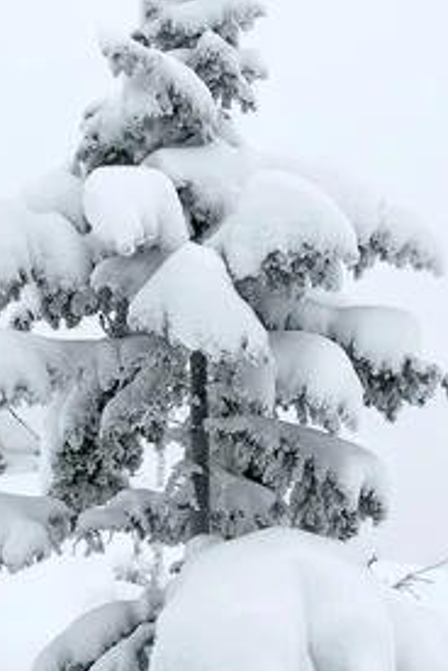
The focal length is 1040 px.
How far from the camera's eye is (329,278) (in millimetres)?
7501

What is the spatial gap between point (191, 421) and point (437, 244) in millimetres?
2253

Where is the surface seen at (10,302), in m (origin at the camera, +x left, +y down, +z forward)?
(1.51, -0.23, 7.26)

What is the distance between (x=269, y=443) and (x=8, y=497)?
6.49 feet

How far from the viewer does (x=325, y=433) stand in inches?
312

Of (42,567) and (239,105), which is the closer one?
(239,105)

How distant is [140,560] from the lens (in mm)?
20324

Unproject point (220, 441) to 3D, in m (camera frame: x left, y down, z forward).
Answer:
(0.03, 0.81, 8.03)

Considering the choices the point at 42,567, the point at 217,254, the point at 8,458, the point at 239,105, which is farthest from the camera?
the point at 8,458

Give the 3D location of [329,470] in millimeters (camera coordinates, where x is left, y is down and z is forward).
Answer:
(-764, 979, 7650)

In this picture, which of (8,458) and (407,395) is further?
(8,458)

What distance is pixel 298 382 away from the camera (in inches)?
285

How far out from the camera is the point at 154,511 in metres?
8.17

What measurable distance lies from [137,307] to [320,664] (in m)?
2.45

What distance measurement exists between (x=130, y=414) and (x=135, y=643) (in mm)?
1647

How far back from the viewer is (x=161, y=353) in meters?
7.38

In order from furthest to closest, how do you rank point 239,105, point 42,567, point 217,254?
point 42,567 → point 239,105 → point 217,254

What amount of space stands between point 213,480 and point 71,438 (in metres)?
1.23

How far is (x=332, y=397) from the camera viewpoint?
7032 mm

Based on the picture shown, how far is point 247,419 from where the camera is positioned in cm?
765

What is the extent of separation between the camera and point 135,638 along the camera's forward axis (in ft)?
24.7

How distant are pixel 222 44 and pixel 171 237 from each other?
1.79 meters

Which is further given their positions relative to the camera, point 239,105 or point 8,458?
point 8,458
